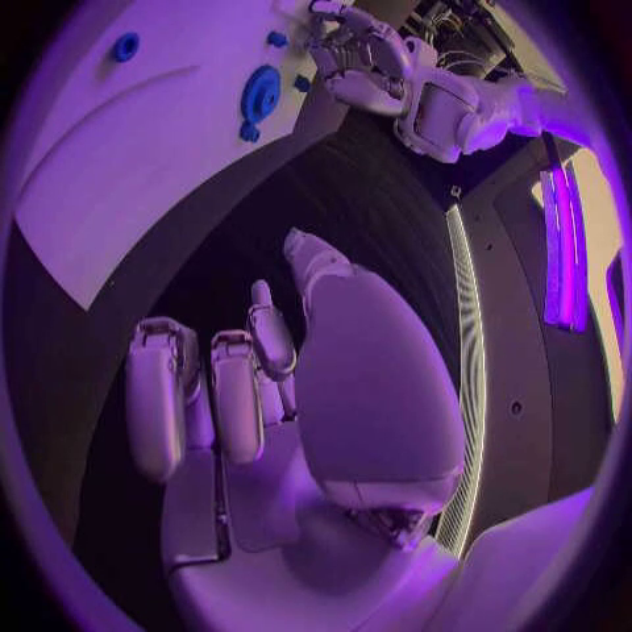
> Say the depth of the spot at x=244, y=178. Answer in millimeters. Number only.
273
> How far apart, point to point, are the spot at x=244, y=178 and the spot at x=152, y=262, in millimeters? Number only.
197
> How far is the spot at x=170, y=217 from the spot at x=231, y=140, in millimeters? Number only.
106
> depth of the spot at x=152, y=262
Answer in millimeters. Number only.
166
